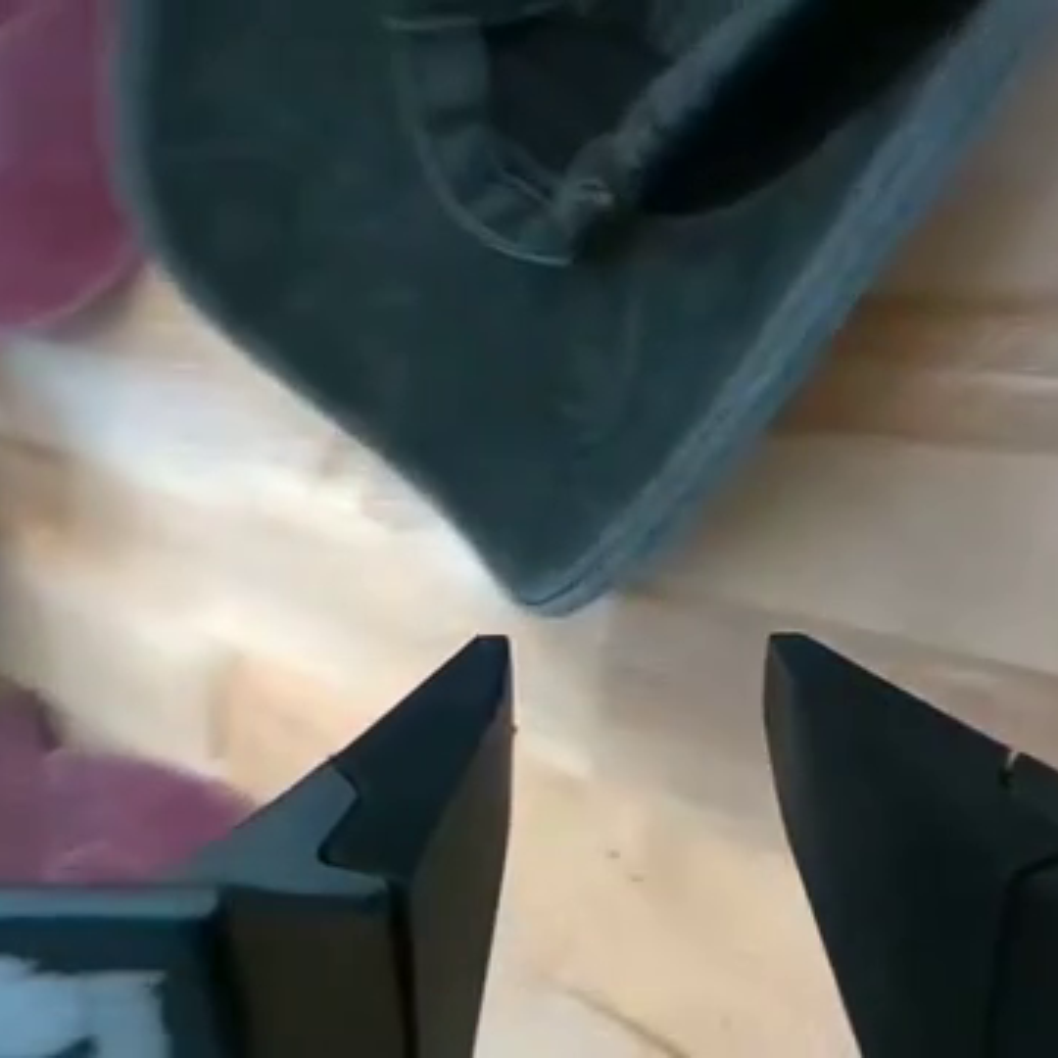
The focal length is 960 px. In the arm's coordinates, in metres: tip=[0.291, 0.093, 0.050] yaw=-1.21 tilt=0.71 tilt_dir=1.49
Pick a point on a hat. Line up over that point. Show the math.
Hat: pixel (530, 216)
Spot straight below the gripper: (863, 614)
Offset right in the image ≈ -0.062 m
Offset up in the image ≈ 0.070 m
Image right, in the arm's axes = (cos(yaw), sin(yaw)) = (cos(-1.21), sin(-1.21)) = (0.353, -0.936)
Image up, in the arm's axes = (-sin(yaw), cos(yaw)) = (0.936, 0.353)
Move = offset right × image right + offset up × image up = -0.062 × (0.353, -0.936) + 0.070 × (0.936, 0.353) = (0.044, 0.083) m
New position = tip + move = (0.291, 0.093) + (0.044, 0.083) = (0.335, 0.176) m
Distance to move = √(0.044² + 0.083²) = 0.094 m
Lined up before the move (within 0.02 m)? 0.094 ≥ 0.02, so no
